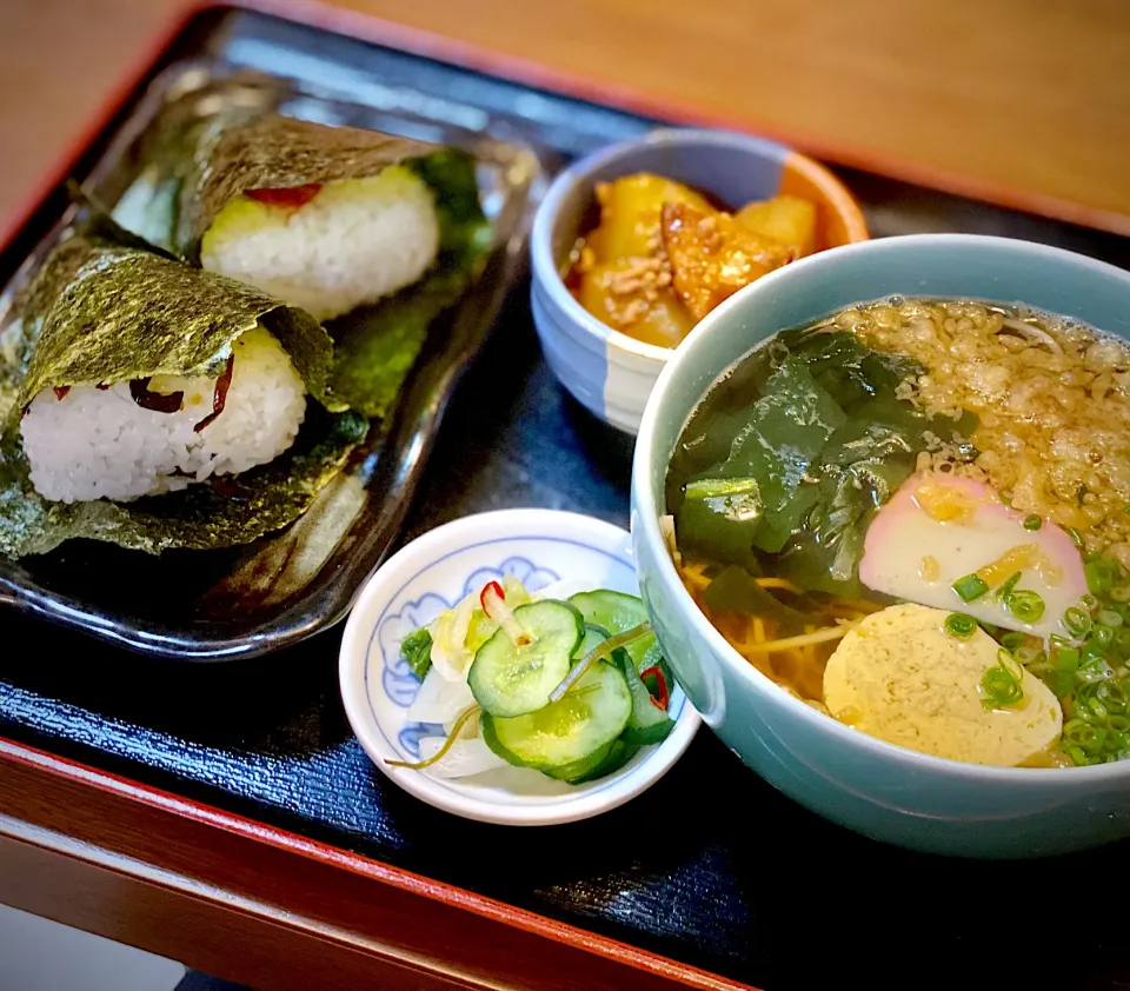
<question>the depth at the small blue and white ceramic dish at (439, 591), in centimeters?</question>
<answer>~44.4 centimeters</answer>
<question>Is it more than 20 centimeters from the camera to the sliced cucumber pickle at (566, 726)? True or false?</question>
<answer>true</answer>
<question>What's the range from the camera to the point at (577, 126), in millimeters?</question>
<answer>~555 millimeters</answer>
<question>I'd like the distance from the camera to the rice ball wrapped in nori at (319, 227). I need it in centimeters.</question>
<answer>~50.7 centimeters</answer>
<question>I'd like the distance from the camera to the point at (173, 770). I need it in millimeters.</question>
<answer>~411 millimeters</answer>
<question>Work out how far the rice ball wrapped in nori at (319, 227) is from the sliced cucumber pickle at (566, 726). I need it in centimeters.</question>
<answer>~19.7 centimeters</answer>
